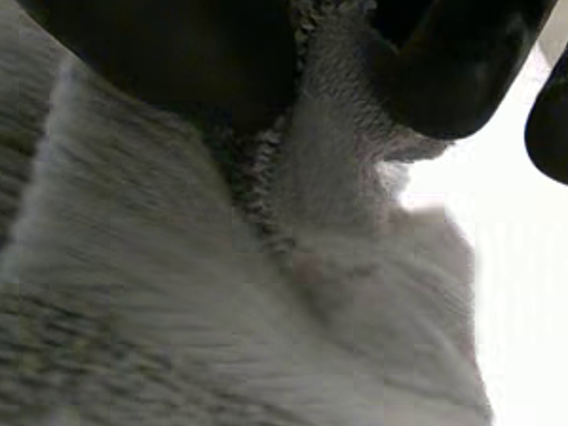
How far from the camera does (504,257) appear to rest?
38.9 cm

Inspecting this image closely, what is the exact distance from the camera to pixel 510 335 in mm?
342

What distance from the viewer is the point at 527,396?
0.322 metres

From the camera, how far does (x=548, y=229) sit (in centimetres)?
47.0

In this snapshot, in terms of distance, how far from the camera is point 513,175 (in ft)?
1.569

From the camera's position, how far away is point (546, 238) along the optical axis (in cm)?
46.1

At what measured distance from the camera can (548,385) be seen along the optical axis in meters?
0.345

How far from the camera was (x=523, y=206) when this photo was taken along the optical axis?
457mm
